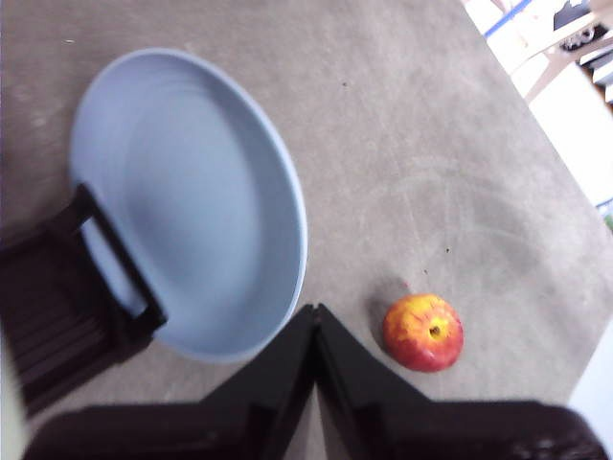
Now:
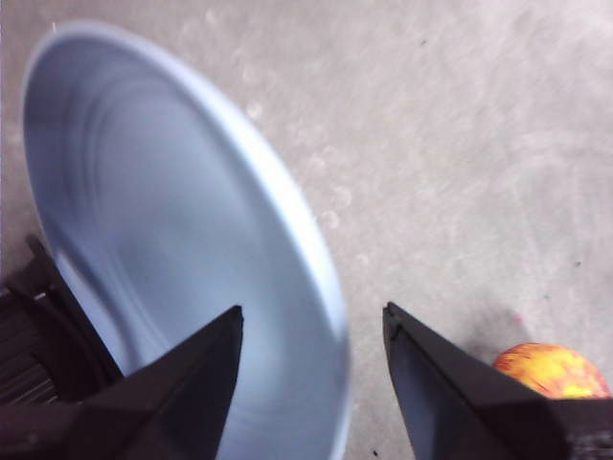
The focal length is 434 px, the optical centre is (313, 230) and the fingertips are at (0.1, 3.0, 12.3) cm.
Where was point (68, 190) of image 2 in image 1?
[103, 163]
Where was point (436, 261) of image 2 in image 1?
[350, 240]
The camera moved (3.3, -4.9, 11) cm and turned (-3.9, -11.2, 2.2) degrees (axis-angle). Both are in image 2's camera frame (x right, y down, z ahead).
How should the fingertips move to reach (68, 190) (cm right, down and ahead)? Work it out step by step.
Same point in image 1: (103, 163)
Lens distortion: small
With the camera's turn undone = (103, 163) rotated by (3.9, 11.2, -2.2) degrees = (195, 144)
Shift in x = 195 - 68 = 127 px
Pixels from centre = 195 - 313 = -118 px
Depth = (focal length * move right - pixels from centre * move ahead) / shift = (434 * 3.3 - (-118) * 11) / 127 = (1432.2 - (-1298)) / 127 = 2730.2 / 127 = 21.5 cm
Right of the camera = (x - centre x) * depth / focal length = (68 - 313) * 21.5 / 434 = -12.1 cm
Down from the camera = (y - centre y) * depth / focal length = (190 - 230) * 21.5 / 434 = -2.0 cm
Offset = (right, down, depth) - fingertips = (-12.1, -2.0, 21.5) - (0.1, 3.0, 12.3) = (-12.2, -5.0, 9.2) cm
Would closing now pinch that exact spot? no
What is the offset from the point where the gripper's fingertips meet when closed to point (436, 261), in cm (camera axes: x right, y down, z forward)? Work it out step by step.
Same point in image 1: (350, 240)
Lens distortion: small
With the camera's turn undone = (350, 240) rotated by (3.9, 11.2, -2.2) degrees = (438, 207)
Shift in y = 207 - 261 = -54 px
Pixels from centre = 207 - 230 = -23 px
Depth = (focal length * move down - pixels from centre * move ahead) / shift = (434 * (-4.9) - (-23) * 11) / (-54) = (-2126.6 - (-253)) / (-54) = -1873.6 / (-54) = 34.7 cm
Right of the camera = (x - centre x) * depth / focal length = (436 - 313) * 34.7 / 434 = 9.8 cm
Down from the camera = (y - centre y) * depth / focal length = (261 - 230) * 34.7 / 434 = 2.5 cm
Offset = (right, down, depth) - fingertips = (9.8, 2.5, 34.7) - (0.1, 3.0, 12.3) = (9.7, -0.5, 22.4) cm
Would closing now pinch that exact spot? no
